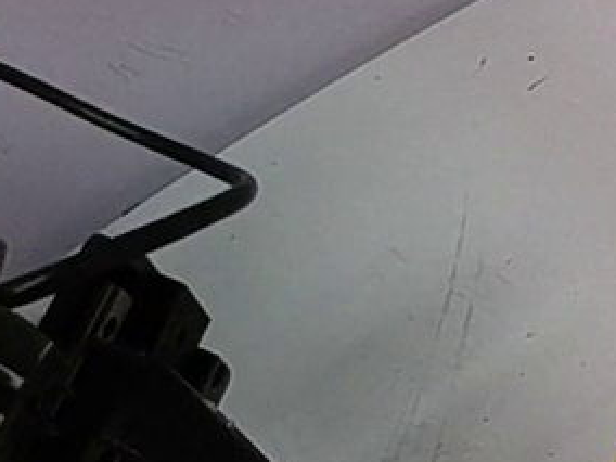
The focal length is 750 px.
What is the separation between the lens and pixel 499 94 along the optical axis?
62.3cm

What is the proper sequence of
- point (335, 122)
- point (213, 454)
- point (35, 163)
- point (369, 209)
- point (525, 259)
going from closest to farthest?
point (213, 454) → point (525, 259) → point (369, 209) → point (35, 163) → point (335, 122)

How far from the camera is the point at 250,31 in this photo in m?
0.658

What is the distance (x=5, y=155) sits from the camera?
59.3cm

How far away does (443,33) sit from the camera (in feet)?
2.348

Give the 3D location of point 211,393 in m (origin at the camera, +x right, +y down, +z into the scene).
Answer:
(-0.029, 0.048, 0.216)

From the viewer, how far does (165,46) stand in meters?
0.625

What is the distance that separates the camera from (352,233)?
1.827 feet

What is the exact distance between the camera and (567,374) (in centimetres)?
42.0

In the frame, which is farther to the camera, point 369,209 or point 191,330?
point 369,209

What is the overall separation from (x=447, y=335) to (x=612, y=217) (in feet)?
0.484

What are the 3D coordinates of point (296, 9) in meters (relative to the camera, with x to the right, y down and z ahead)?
(-0.012, -0.204, 0.670)

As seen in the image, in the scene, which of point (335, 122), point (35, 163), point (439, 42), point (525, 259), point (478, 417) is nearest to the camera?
point (478, 417)

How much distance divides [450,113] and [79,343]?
0.504 meters

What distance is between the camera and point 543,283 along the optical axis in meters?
0.474

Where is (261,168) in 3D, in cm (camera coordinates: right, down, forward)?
(-4.0, -5.5, 64.5)

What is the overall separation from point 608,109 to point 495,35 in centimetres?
15.9

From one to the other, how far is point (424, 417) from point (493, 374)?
50 millimetres

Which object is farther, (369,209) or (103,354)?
(369,209)

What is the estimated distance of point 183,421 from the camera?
0.518 ft

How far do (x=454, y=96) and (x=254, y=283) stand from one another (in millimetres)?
245

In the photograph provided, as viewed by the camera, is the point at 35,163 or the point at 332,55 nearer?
the point at 35,163

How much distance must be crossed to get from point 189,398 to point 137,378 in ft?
0.040
